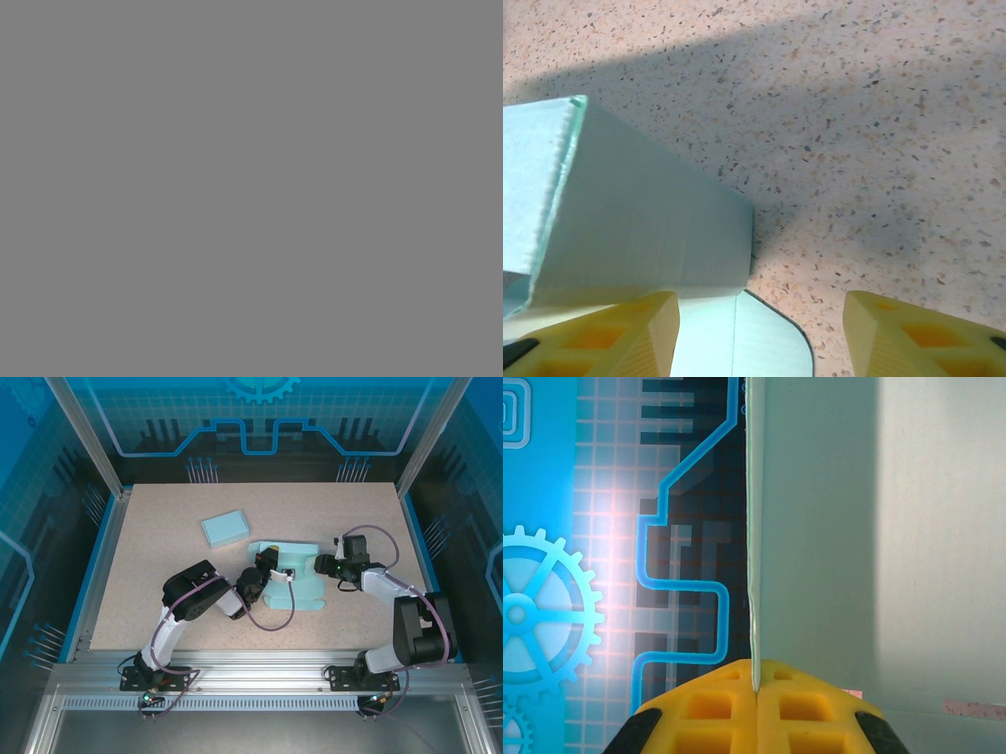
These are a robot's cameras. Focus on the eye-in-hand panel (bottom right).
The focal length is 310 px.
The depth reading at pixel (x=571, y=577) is 495mm.
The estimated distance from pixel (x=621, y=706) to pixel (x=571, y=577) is 225mm.
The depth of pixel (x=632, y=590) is 493mm.
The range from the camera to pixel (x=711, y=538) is 490mm.
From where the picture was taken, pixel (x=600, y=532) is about 495mm away.
